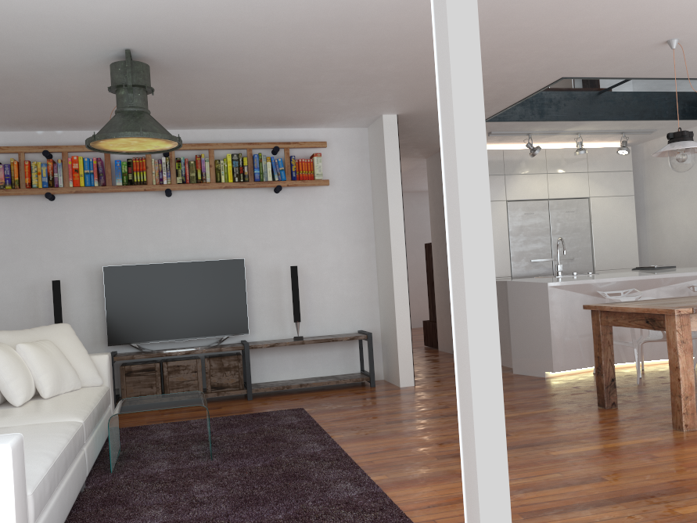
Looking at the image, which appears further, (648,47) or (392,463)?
(648,47)

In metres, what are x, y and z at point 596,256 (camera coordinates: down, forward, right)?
(-0.06, 8.54, 3.07)

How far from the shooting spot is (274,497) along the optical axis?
3.32m

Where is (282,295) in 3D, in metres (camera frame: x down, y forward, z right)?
(0.33, 6.66, -0.64)

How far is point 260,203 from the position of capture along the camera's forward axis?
6644 millimetres

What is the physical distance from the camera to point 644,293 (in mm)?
6584

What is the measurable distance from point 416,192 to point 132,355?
7845 millimetres

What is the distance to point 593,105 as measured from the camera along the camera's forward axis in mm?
7221

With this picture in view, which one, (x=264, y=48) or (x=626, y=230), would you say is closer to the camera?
(x=264, y=48)

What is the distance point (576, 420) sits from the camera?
456 cm

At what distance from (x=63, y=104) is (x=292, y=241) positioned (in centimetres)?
235

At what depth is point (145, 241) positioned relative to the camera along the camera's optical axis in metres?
6.39

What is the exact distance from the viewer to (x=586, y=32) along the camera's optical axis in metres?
4.42

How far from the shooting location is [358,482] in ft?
11.3

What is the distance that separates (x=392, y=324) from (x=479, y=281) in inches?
186

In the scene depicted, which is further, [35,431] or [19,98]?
[19,98]

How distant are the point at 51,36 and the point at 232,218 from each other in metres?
2.83

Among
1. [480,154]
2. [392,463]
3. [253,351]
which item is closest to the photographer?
[480,154]

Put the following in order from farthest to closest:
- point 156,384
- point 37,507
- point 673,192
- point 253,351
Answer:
point 673,192, point 253,351, point 156,384, point 37,507

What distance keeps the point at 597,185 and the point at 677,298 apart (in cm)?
384

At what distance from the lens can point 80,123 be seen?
19.7ft

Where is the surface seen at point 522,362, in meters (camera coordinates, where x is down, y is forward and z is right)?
(0.96, 6.57, 1.66)

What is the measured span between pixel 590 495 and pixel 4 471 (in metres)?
2.38
